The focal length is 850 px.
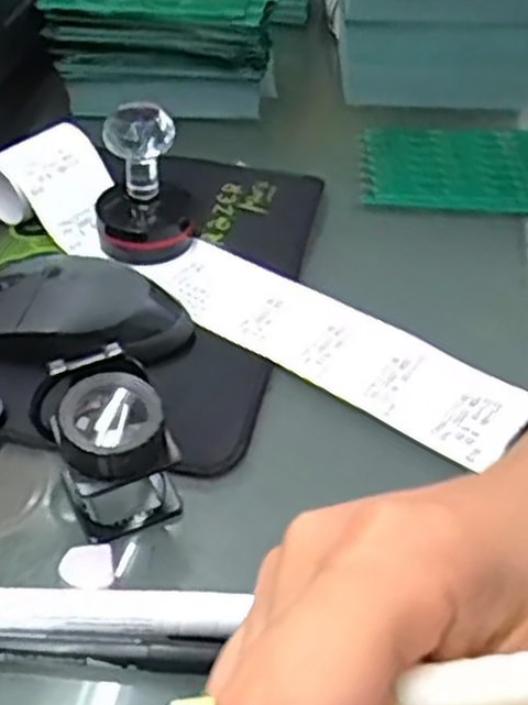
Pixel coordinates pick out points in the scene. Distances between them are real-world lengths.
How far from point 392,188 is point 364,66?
12.2 centimetres

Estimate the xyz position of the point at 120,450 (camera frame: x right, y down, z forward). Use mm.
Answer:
(-51, 35, 295)

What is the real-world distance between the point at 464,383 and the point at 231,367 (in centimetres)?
10.8

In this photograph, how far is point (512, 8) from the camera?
0.56m

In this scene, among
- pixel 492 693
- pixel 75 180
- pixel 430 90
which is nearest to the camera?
pixel 492 693

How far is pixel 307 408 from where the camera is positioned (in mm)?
386

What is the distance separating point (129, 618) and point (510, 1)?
18.01 inches

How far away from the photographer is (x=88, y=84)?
571 mm

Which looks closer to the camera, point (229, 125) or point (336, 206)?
point (336, 206)

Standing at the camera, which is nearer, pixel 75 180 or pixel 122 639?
pixel 122 639

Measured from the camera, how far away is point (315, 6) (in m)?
0.73

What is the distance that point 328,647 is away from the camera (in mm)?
137

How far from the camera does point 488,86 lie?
0.60m

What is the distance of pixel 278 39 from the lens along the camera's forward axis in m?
0.72

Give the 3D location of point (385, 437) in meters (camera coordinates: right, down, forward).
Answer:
(0.053, 0.038, 0.375)

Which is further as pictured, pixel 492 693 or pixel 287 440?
pixel 287 440

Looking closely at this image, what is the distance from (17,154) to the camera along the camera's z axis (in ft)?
1.54

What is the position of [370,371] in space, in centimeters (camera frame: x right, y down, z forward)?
(5.0, 0.9, 40.4)

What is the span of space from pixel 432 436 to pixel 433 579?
23.1 cm

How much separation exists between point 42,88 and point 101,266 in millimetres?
219

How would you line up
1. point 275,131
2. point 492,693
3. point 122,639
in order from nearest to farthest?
point 492,693, point 122,639, point 275,131

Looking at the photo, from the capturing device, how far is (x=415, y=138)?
57.3cm

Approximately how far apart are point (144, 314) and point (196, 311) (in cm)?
4.3
